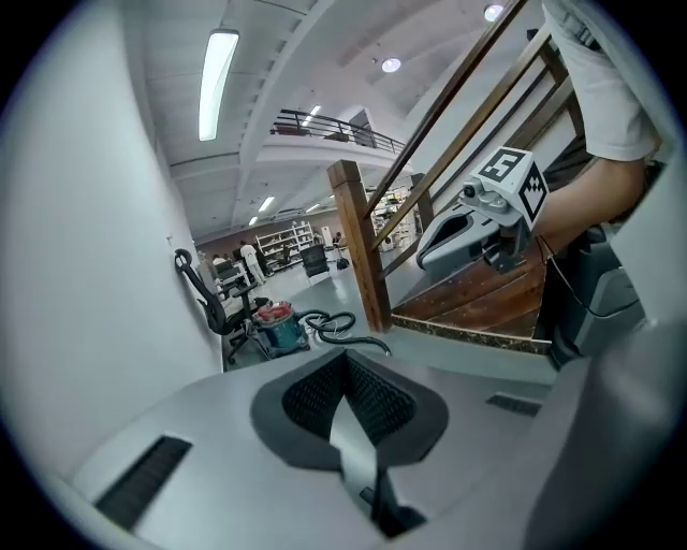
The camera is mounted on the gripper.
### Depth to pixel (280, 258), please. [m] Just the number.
5.36

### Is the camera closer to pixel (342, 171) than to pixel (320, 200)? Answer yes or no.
yes

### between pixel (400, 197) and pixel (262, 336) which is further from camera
pixel (400, 197)

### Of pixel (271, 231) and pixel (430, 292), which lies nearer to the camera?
pixel (430, 292)

